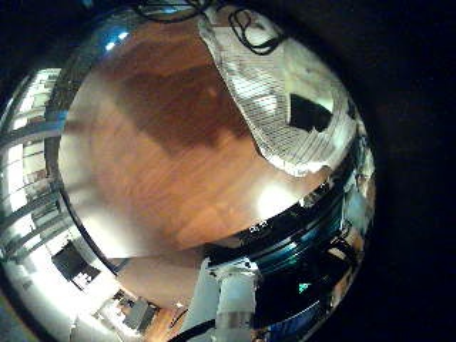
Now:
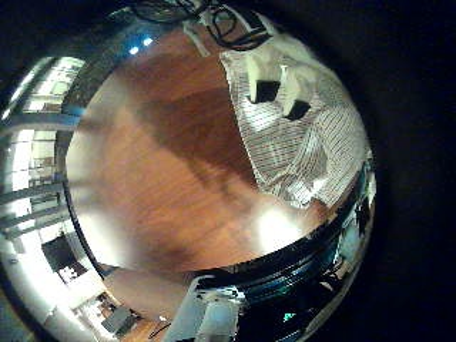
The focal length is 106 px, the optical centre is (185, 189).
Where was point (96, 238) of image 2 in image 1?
[102, 236]
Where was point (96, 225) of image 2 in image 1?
[100, 223]
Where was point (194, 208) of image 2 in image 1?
[193, 181]
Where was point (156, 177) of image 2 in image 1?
[150, 157]
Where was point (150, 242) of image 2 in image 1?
[155, 226]
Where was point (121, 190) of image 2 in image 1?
[118, 179]
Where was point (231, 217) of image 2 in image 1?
[231, 183]
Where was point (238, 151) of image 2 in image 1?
[228, 118]
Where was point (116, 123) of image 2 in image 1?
[102, 115]
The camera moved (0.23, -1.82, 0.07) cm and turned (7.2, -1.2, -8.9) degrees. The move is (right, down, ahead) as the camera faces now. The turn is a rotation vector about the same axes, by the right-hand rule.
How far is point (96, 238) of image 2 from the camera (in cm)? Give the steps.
In image 1: (102, 236)
Lens distortion: too large to triangulate
Depth by eye: about 30.8 cm
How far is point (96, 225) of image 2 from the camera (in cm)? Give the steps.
In image 1: (100, 223)
Lens distortion: too large to triangulate
Depth by eye: about 28.4 cm
